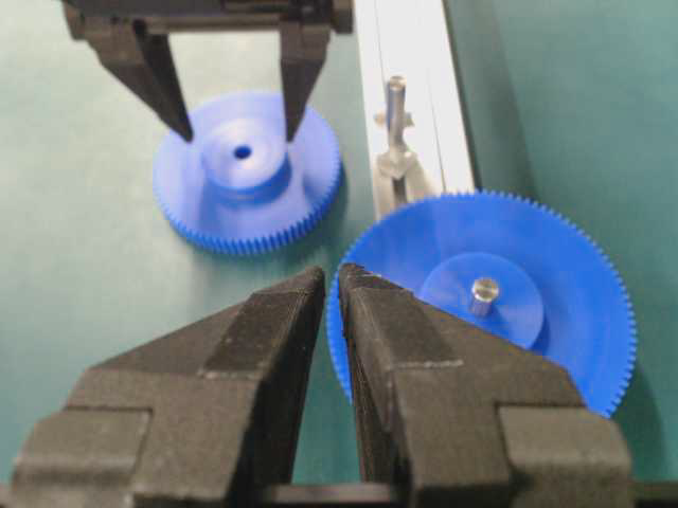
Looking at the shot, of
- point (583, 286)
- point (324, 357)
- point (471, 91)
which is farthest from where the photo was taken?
point (471, 91)

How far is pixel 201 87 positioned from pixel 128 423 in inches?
17.92

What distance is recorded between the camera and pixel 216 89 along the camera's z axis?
0.500 metres

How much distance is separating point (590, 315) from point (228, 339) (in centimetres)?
28.2

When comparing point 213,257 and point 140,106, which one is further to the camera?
point 140,106

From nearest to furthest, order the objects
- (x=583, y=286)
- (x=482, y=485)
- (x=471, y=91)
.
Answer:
(x=482, y=485)
(x=583, y=286)
(x=471, y=91)

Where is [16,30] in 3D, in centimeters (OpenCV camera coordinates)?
(-25.2, -18.6, 54.4)

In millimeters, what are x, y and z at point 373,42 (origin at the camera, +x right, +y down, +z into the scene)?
(28, -159, 493)

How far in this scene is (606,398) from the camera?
32.2 centimetres

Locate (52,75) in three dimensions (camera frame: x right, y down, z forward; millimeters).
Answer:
(-213, -142, 518)

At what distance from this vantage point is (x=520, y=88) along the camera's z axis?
48.3 cm

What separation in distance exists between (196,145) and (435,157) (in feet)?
0.513

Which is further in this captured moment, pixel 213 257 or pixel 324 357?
pixel 213 257

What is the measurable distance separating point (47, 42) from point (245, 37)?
156 mm

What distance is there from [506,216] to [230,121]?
20.1 cm

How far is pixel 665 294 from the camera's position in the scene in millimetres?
403

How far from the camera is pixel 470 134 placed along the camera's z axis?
18.34 inches

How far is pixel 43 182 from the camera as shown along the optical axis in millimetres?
470

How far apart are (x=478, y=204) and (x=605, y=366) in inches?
4.25

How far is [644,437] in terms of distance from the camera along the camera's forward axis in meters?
0.365

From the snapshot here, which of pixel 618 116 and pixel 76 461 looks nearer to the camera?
pixel 76 461

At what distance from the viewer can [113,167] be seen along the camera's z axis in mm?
473

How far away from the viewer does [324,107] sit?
486 mm
